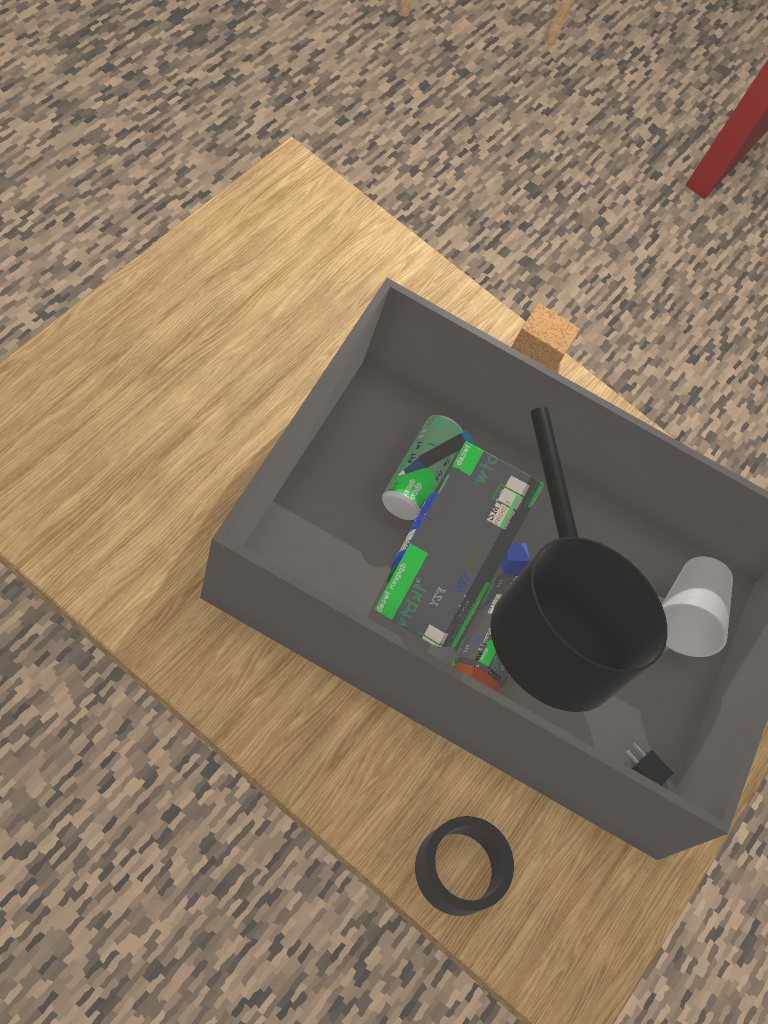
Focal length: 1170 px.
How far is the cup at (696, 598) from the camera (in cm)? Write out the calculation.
Physical size: about 11.9 cm
Opposite edges: (691, 655), (700, 557)
Size in pixels = sqrt((700 - 691)^2 + (655 - 557)^2) = 98 px
Depth = focal length * physical size / size in pixels = 1170 * 11.9 / 98 = 142.1 cm
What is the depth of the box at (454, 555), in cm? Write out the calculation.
Physical size: about 20.1 cm
Opposite edges: (412, 632), (505, 462)
Size in pixels = sqrt((505 - 412)^2 + (632 - 462)^2) = 194 px
Depth = focal length * physical size / size in pixels = 1170 * 20.1 / 194 = 121.2 cm
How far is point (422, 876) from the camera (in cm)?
123.4
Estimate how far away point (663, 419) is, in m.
2.53
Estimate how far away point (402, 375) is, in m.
1.50
